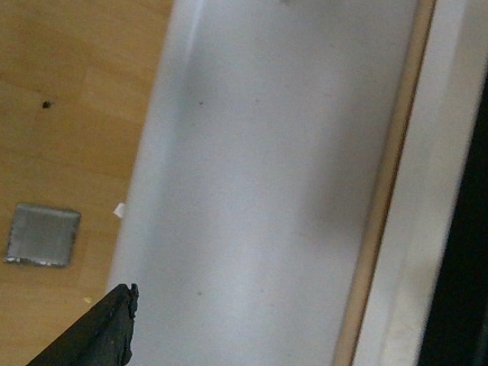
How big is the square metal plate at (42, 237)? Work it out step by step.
Real size ≈ 11.5 cm
Opposite edges: (38, 265), (47, 206)
Apparent size = √((47 − 38)² + (265 − 206)²) = 60 px
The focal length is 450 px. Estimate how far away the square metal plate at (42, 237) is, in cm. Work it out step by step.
Depth = focal length × real size ÷ apparent size = 450 × 11.5 ÷ 60 = 86.2 cm
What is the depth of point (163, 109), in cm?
22.1
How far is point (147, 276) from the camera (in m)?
0.224
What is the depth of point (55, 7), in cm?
85.0
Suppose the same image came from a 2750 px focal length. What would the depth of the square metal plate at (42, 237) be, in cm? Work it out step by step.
Depth = focal length × real size ÷ apparent size = 2750 × 11.5 ÷ 60 = 527.1 cm
